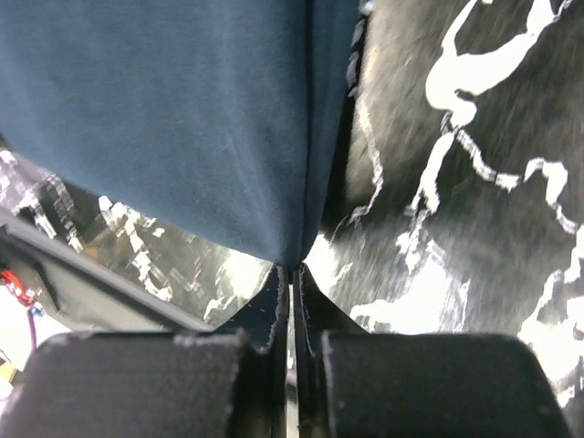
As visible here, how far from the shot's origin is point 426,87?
0.339ft

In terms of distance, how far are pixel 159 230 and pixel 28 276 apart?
0.27 m

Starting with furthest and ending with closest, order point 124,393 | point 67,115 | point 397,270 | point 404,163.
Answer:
point 67,115, point 397,270, point 404,163, point 124,393

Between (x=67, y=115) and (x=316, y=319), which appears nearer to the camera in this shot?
(x=316, y=319)

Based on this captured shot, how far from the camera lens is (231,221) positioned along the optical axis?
0.17 metres

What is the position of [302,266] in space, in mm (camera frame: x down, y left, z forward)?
(17, -3, 135)

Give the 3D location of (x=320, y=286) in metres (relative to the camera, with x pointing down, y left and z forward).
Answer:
(0.030, -0.012, 0.170)

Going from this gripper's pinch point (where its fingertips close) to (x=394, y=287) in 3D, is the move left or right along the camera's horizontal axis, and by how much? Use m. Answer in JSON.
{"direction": "right", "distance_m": 0.043}

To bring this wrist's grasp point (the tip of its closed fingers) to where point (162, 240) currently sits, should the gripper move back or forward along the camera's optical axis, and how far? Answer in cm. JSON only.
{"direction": "forward", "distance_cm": 6.8}

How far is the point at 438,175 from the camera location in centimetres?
11.5

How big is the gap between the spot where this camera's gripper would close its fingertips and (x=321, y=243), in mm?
18

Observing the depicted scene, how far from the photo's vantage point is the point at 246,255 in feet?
0.61

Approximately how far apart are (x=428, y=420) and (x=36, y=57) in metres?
0.22

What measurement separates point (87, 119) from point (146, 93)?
0.165 ft

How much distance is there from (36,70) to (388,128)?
0.18m

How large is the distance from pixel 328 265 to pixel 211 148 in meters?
0.07

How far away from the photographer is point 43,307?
0.42m

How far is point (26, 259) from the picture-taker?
35.2cm

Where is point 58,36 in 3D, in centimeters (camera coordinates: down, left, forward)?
(-8.4, 10.7, 16.0)

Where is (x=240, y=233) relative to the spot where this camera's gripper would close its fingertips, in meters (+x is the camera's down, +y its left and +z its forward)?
(-0.015, 0.024, 0.016)

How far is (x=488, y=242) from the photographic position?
11.8cm

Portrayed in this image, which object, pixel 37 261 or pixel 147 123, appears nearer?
pixel 147 123

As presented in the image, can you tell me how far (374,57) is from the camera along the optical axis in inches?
4.17

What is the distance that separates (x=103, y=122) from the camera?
17.4 centimetres

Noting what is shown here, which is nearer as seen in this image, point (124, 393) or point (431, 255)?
point (124, 393)

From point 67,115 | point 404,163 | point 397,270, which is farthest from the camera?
point 67,115
